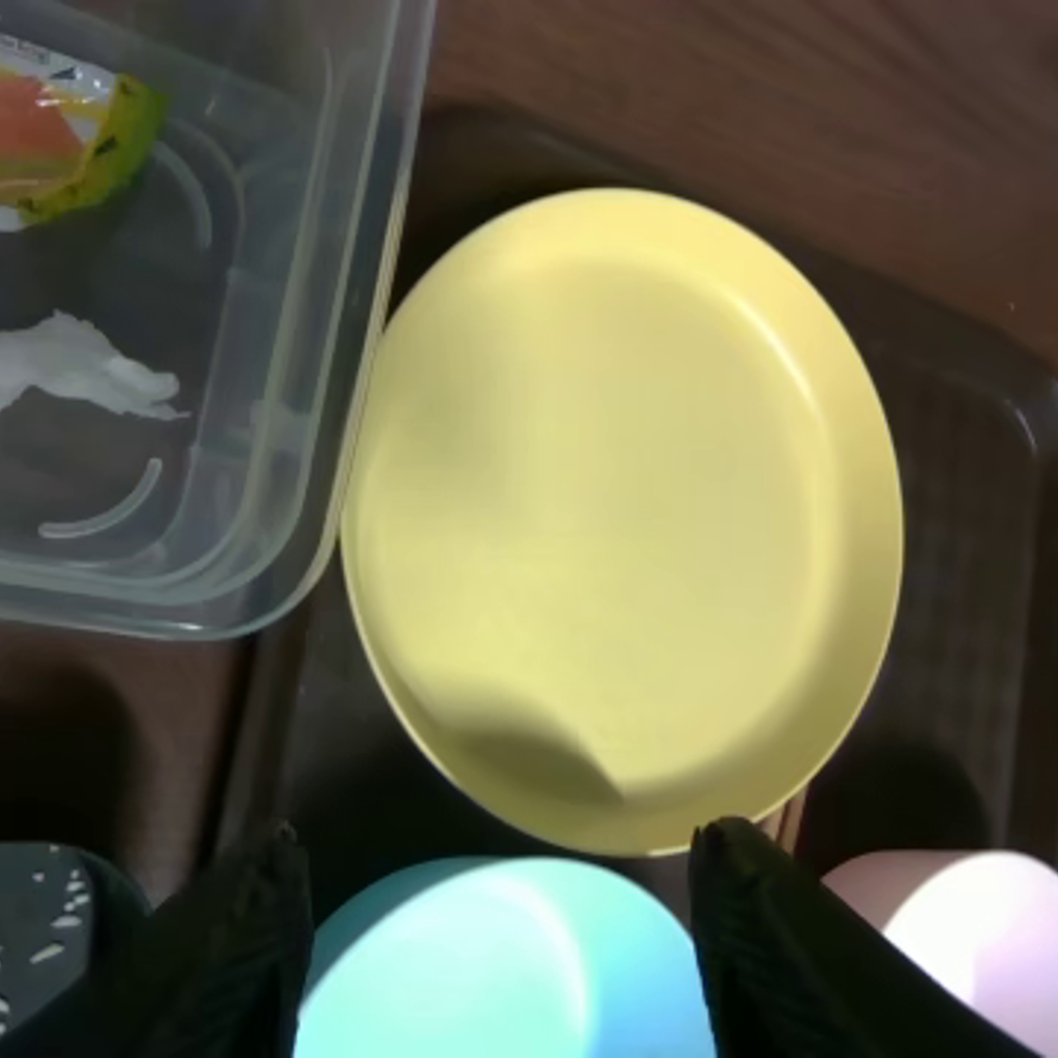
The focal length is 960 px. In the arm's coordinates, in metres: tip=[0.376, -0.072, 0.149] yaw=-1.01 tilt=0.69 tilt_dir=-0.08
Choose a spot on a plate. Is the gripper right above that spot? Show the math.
Plate: at (624, 509)
Where the gripper would land: (208, 712)
Gap right in the image ≈ 0.116 m
Gap up in the image ≈ 0.056 m
Image right, in the arm's axes = (cos(yaw), sin(yaw)) = (cos(-1.01), sin(-1.01)) = (0.532, -0.847)
Image up, in the arm's axes = (-sin(yaw), cos(yaw)) = (0.847, 0.532)
Move = gap right × image right + gap up × image up = 0.116 × (0.532, -0.847) + 0.056 × (0.847, 0.532) = (0.109, -0.068) m
Target = tip + move = (0.376, -0.072) + (0.109, -0.068) = (0.485, -0.140) m
Length of the move = √(0.109² + (-0.068)²) = 0.128 m
Lined up (within 0.02 m)? 0.128 ≥ 0.02, so no
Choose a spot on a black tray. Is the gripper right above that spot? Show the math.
Black tray: at (944, 777)
Where the gripper would land: (208, 712)
Gap right in the image ≈ 0.254 m
Gap up in the image ≈ -0.033 m
Image right, in the arm's axes = (cos(yaw), sin(yaw)) = (cos(-1.01), sin(-1.01)) = (0.532, -0.847)
Image up, in the arm's axes = (-sin(yaw), cos(yaw)) = (0.847, 0.532)
Move = gap right × image right + gap up × image up = 0.254 × (0.532, -0.847) + (-0.033) × (0.847, 0.532) = (0.107, -0.233) m
Target = tip + move = (0.376, -0.072) + (0.107, -0.233) = (0.483, -0.305) m
Length of the move = √(0.107² + (-0.233)²) = 0.256 m
Lined up (within 0.02 m)? 0.256 ≥ 0.02, so no
